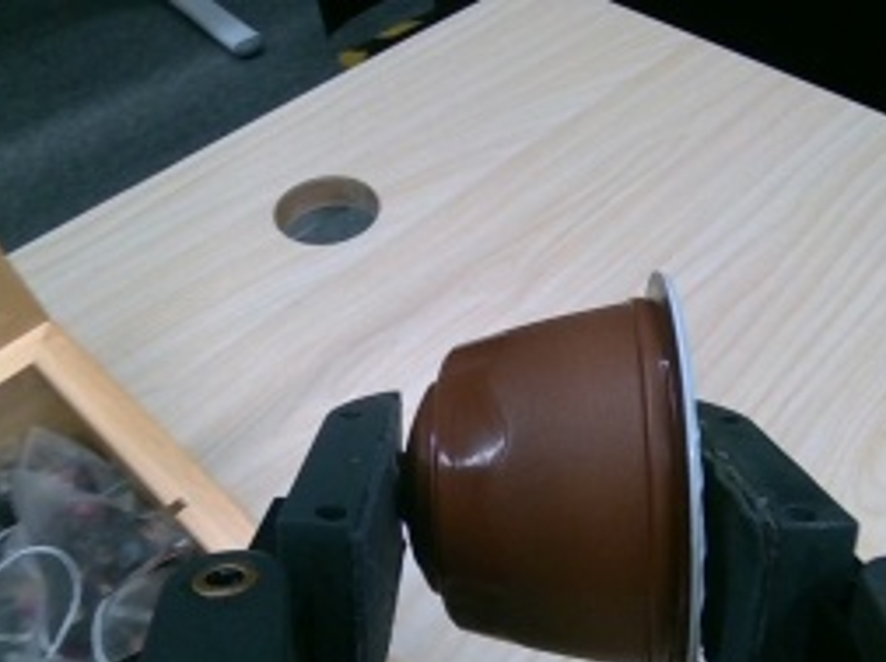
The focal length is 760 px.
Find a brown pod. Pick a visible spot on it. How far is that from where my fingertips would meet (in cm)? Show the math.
Where the fingertips would meet: pixel (534, 471), depth ≈ 11.4 cm
Brown pod: pixel (548, 467), depth ≈ 8.4 cm
Ahead = object depth - fingertip depth = 8.4 - 11.4 = -3.0 cm
Right of the fingertips ≈ -0.1 cm
Down from the fingertips ≈ -0.2 cm
Straight-line distance = √(ahead² + right² + down²) = √((-3.0)² + (-0.1)² + (-0.2)²) = 3.0 cm
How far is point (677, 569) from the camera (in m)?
0.082
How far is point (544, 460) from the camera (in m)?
0.084
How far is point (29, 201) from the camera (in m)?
1.379
